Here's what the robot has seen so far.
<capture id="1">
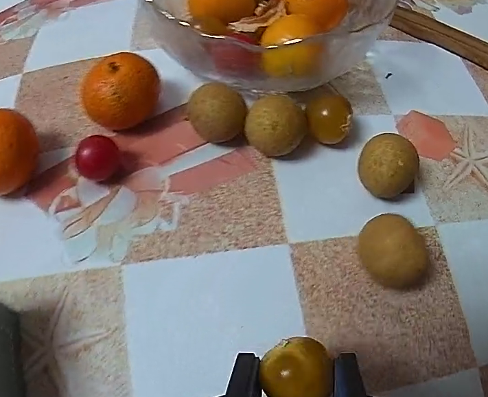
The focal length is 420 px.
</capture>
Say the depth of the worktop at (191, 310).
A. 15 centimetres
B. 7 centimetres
A
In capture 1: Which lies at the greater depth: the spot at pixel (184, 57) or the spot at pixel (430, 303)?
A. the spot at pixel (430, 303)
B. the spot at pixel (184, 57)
B
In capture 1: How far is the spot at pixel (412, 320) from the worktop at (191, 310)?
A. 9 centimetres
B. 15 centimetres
A
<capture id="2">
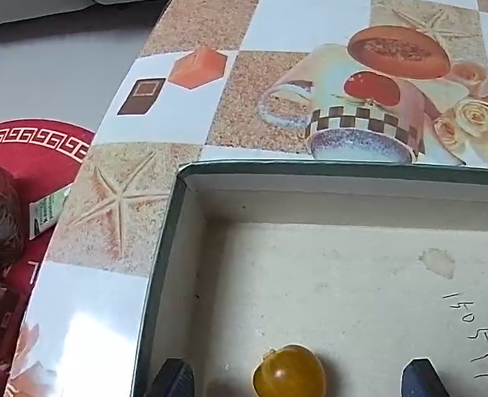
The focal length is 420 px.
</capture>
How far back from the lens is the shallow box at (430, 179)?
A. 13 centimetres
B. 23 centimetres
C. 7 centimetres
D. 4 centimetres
A
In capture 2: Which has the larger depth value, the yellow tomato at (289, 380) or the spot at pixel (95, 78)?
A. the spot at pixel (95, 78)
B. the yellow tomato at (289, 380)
A
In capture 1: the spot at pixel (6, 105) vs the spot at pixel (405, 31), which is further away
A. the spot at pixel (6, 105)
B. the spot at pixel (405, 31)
B
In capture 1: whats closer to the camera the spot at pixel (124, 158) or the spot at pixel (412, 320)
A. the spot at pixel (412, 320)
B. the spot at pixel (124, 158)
A
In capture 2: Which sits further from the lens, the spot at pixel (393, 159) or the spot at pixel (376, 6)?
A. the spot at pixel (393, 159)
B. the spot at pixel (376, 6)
B
